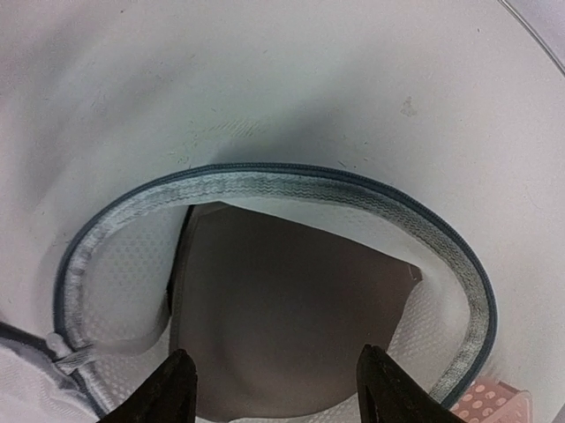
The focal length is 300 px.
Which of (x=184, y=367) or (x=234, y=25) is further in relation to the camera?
(x=234, y=25)

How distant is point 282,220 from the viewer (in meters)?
0.235

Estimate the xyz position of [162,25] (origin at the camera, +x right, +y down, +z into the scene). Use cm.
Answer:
(-10.9, -17.9, 23.8)

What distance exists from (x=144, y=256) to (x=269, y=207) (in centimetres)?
10.9

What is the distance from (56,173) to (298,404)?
29.9 cm

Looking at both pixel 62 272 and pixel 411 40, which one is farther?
pixel 411 40

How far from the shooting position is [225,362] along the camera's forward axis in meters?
0.223

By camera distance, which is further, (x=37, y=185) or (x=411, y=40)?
(x=411, y=40)

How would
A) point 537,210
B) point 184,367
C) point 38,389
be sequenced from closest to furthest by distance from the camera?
point 184,367 < point 38,389 < point 537,210

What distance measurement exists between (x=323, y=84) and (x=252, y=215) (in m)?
0.127

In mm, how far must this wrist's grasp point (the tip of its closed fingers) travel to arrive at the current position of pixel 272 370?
153

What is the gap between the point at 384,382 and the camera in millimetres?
73

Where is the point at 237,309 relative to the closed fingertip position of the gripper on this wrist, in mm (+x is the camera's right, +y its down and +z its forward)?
(-31, 24, 132)

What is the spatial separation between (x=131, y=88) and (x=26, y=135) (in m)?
0.127

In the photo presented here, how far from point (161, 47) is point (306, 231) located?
21.1cm

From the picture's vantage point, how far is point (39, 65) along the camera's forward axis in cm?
23.0

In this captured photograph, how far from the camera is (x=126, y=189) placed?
228 millimetres

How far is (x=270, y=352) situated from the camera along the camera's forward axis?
0.739 feet

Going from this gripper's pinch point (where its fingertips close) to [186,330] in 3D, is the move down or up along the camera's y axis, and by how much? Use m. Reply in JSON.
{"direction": "down", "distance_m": 0.043}

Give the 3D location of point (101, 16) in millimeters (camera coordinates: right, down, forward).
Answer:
(-185, -208, 236)

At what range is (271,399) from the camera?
8.82 inches

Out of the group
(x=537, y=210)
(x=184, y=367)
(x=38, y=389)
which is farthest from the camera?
(x=537, y=210)

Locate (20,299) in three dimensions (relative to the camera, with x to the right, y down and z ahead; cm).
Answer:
(-25.0, 8.5, 21.5)

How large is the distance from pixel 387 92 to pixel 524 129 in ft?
0.598

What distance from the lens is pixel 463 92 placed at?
0.251 metres

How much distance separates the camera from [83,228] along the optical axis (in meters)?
0.223

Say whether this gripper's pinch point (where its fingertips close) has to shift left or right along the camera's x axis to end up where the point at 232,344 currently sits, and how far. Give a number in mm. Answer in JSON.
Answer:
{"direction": "left", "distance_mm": 35}
